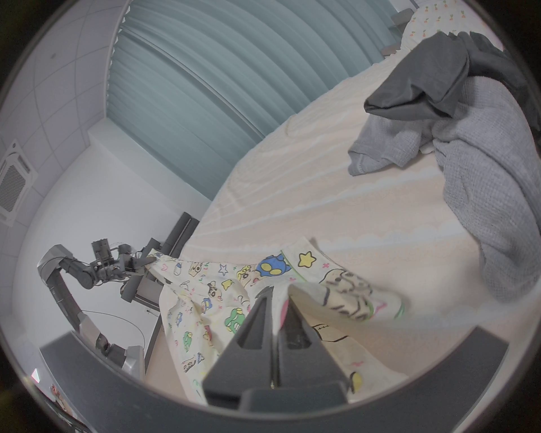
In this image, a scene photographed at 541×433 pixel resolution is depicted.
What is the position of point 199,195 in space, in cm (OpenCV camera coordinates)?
(-126.7, -38.6, 244.1)

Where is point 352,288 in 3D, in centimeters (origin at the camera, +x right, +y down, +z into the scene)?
(7.3, 6.3, 11.1)

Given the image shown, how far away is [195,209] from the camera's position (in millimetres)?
2371

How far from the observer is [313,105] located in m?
0.748

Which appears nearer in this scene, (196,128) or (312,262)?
(312,262)

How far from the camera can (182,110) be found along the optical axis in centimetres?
129.3

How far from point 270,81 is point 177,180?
2106 millimetres

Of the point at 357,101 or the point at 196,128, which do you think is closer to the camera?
the point at 357,101

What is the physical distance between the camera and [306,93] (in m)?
0.968

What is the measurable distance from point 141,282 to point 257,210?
259.0 centimetres

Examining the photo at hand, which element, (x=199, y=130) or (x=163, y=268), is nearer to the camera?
(x=163, y=268)

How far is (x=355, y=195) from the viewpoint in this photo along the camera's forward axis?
18.3 cm

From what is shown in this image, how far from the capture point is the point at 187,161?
1.935 meters

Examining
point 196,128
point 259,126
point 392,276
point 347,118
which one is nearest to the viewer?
point 392,276

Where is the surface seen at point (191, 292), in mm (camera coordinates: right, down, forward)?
(-178, 171, 284)

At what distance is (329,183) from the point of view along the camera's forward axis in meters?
0.237

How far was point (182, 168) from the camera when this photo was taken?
2068mm

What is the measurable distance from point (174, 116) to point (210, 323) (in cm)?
209.8

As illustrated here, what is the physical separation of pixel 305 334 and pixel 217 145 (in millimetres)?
1940

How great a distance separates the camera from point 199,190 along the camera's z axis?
7.976 feet

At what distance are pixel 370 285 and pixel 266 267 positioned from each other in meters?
0.124

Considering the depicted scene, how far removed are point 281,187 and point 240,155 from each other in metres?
1.515

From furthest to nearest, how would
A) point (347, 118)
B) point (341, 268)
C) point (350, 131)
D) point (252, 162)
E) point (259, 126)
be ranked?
1. point (259, 126)
2. point (252, 162)
3. point (347, 118)
4. point (350, 131)
5. point (341, 268)
